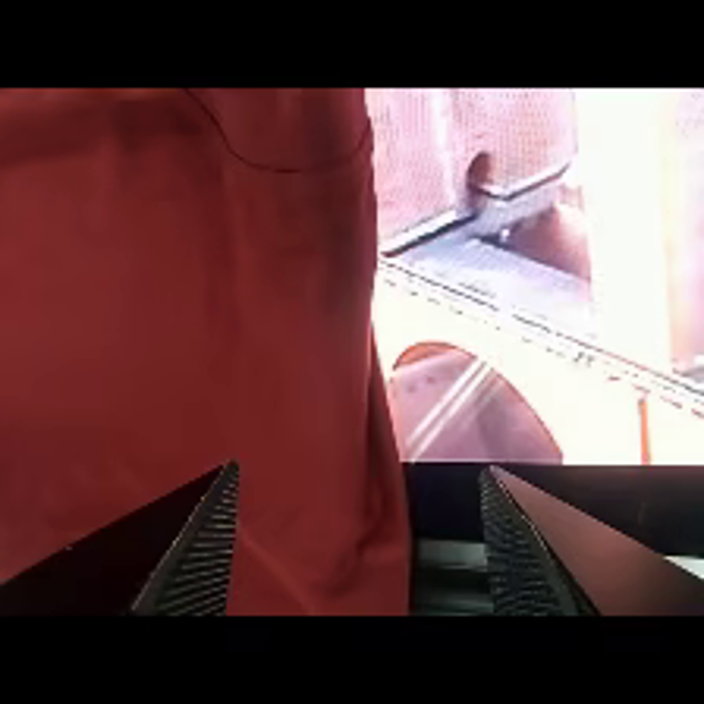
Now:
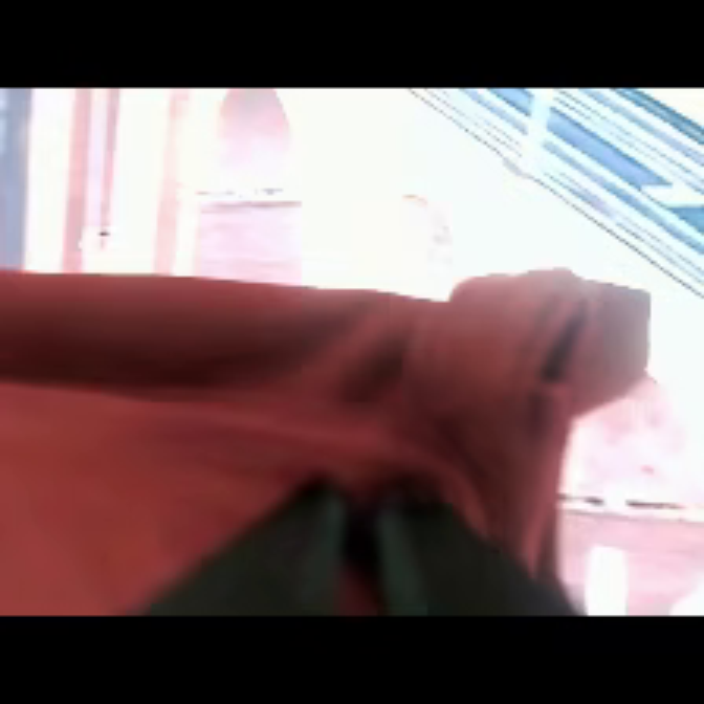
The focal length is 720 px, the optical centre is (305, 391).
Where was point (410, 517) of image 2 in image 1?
on the gripper
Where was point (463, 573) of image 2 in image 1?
on the gripper
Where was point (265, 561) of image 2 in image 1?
on the gripper
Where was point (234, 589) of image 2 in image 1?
on the gripper
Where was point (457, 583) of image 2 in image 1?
on the gripper
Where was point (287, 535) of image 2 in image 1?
on the gripper
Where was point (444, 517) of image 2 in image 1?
on the gripper
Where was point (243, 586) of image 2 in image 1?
on the gripper
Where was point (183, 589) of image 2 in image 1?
on the gripper
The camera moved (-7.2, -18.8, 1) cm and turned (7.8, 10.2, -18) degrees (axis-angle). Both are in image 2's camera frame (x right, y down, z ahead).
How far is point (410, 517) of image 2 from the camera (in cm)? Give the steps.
In image 1: it moves with the camera, so can't triangulate
Estimated depth ≈ 14.0 cm
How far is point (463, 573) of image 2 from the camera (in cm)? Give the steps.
In image 1: it moves with the camera, so can't triangulate
Estimated depth ≈ 11.6 cm
